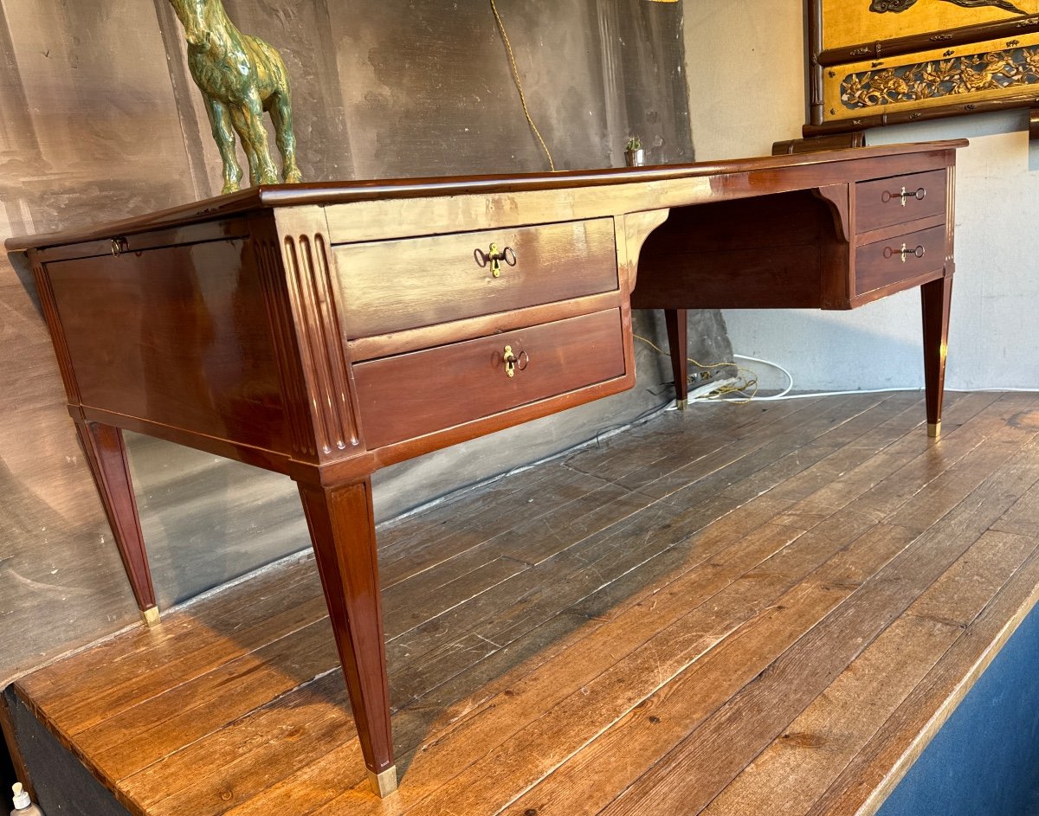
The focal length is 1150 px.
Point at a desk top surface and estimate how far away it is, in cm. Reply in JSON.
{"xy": [463, 183], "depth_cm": 167.2}
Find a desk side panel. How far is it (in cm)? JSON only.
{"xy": [173, 341], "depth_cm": 184.8}
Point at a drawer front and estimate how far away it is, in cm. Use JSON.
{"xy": [469, 274], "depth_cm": 173.4}
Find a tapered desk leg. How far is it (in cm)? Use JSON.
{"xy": [355, 613], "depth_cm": 168.4}
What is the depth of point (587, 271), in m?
1.91
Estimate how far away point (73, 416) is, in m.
2.25
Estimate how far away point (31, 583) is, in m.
2.23
